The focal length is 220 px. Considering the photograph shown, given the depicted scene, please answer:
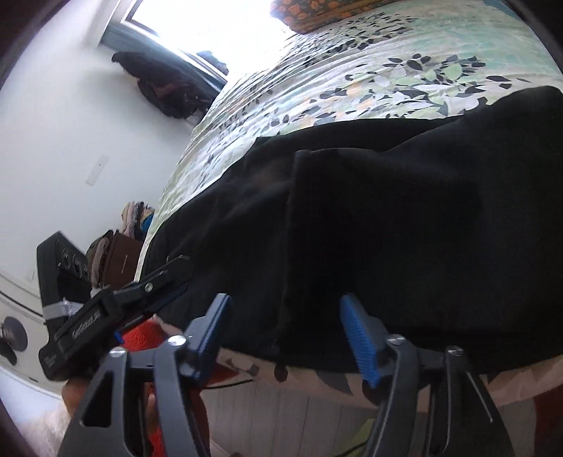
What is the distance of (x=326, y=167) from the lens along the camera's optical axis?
140 mm

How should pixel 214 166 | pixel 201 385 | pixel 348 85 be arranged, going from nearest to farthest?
pixel 201 385 < pixel 348 85 < pixel 214 166

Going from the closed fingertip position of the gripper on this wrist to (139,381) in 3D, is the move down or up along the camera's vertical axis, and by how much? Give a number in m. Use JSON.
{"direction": "down", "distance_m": 0.017}

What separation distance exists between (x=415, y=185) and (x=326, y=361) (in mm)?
135

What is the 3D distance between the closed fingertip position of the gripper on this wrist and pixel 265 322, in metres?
0.056

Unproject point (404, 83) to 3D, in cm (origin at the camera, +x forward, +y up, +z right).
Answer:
(19.4, 20.8, 15.7)

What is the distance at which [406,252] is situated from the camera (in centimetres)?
12.5

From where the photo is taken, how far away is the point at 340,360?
0.412 feet

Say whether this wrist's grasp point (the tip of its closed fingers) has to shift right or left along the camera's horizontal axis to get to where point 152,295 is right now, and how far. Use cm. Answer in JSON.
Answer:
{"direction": "left", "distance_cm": 8.9}

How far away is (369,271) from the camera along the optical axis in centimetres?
13.7

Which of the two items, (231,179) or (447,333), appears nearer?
(447,333)

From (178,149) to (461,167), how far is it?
2.628 meters

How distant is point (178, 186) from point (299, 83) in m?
0.479

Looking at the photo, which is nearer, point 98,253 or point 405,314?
point 405,314

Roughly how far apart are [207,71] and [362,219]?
3.090m

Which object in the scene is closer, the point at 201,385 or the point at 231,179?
the point at 201,385

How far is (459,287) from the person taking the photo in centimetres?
9.2

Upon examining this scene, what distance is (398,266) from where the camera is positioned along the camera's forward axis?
0.415ft

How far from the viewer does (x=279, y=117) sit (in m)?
0.348

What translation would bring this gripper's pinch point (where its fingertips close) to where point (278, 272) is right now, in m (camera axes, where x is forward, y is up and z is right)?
(0.056, 0.011, -0.006)

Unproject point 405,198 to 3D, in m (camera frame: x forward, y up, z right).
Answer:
(0.129, 0.030, 0.082)

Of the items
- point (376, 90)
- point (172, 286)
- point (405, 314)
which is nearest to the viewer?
point (405, 314)

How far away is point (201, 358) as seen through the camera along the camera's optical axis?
0.067m

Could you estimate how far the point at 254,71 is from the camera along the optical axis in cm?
76.1

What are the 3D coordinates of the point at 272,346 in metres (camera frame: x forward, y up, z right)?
(0.162, -0.085, -0.010)

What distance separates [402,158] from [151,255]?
396 mm

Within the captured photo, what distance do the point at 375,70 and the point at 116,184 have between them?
2191 millimetres
